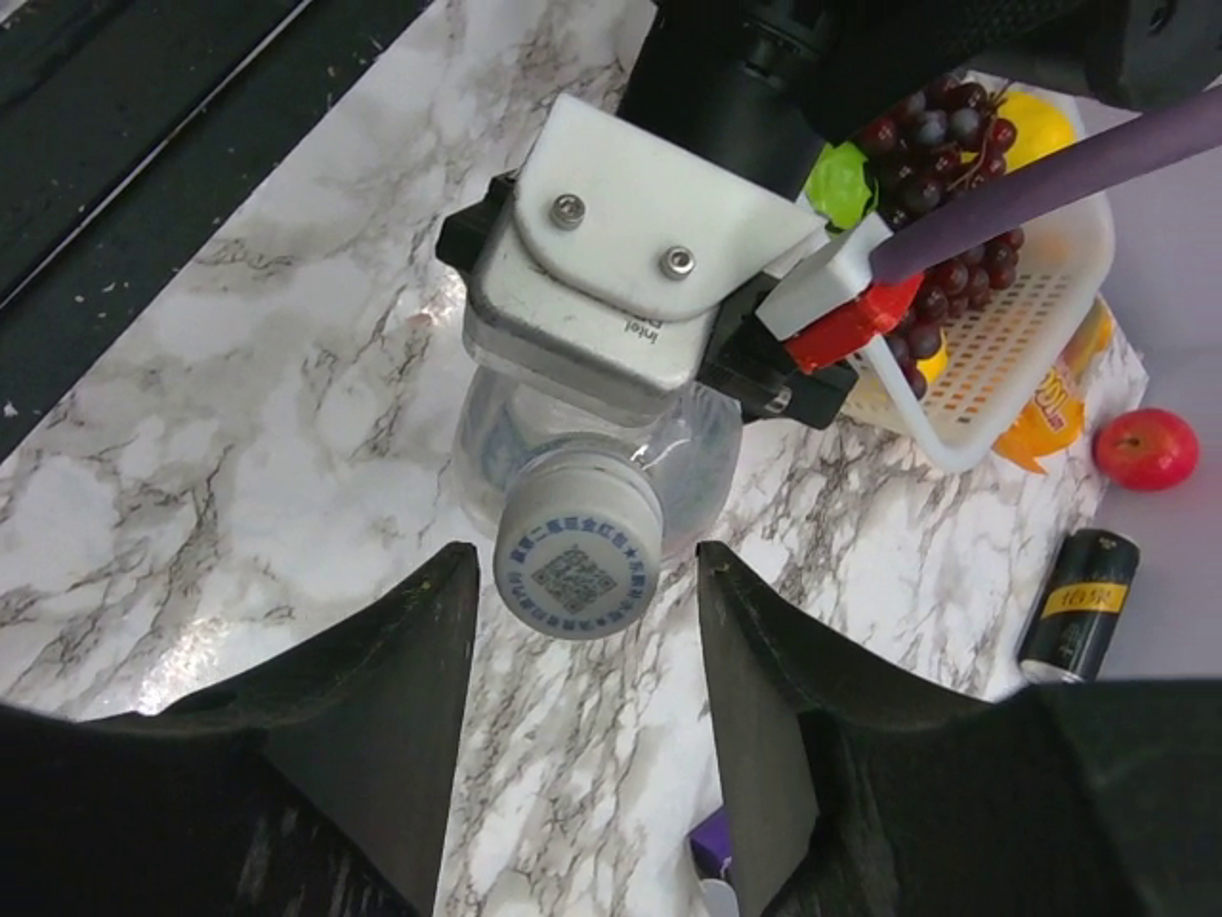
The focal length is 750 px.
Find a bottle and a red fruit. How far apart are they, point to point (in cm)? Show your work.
Bottle: pixel (592, 501), depth ≈ 12.9 cm
Red fruit: pixel (1148, 449), depth ≈ 67.1 cm
Difference in the image plane ≈ 48.6 cm
Depth difference = 67.1 - 12.9 = 54.2 cm
Distance = sqrt(difference in the image plane^2 + depth difference^2) = sqrt(48.6^2 + 54.2^2) = 72.8 cm
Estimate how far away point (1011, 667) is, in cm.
65.7
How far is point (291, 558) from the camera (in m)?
0.347
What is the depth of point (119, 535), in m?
0.312
